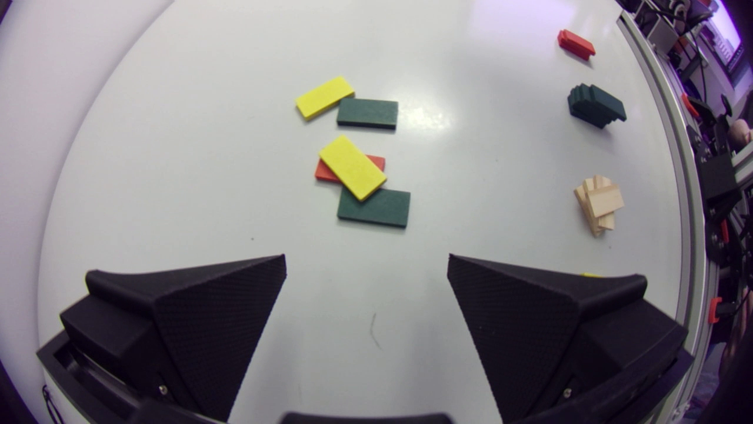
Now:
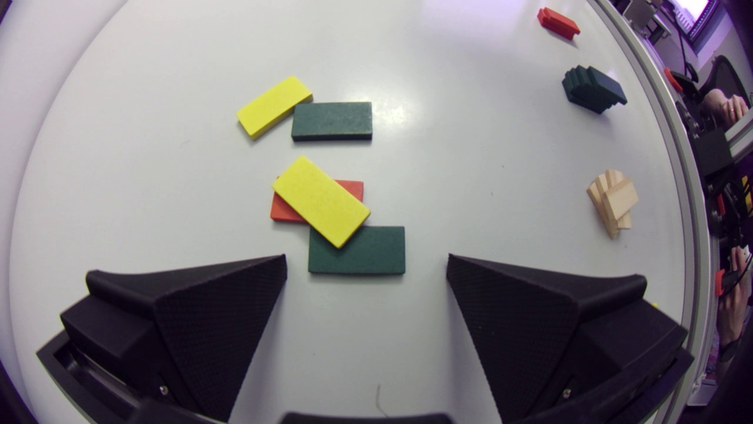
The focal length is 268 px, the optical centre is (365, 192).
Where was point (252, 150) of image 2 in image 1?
[306, 128]
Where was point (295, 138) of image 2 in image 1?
[339, 122]
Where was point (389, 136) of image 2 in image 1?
[409, 129]
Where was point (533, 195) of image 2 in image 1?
[520, 186]
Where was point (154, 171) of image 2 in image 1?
[222, 136]
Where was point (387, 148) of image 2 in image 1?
[406, 138]
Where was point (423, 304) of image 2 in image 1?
[417, 254]
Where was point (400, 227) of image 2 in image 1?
[408, 192]
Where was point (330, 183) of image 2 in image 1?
[361, 155]
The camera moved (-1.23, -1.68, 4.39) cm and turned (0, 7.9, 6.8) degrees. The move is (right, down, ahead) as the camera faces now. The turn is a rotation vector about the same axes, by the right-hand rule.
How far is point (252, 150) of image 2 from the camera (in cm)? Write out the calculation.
Same point in image 1: (306, 128)
Lens distortion: too large to triangulate
Depth: about 13.4 cm
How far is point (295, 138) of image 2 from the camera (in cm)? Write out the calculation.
Same point in image 1: (339, 122)
Lens distortion: small
Without the rotation = (339, 122) rotated by (0, -7.9, -6.8) degrees = (293, 126)
Parallax in y = 126 - 138 = -12 px
Pixels from centre = 126 - 192 = -66 px
Depth = (focal length * move down - pixels from centre * move ahead) / parallax = (268 * (-1.68) - (-66) * 4.39) / (-12) = (-450.24 - (-289.74)) / (-12) = -160.5 / (-12) = 13.4 cm
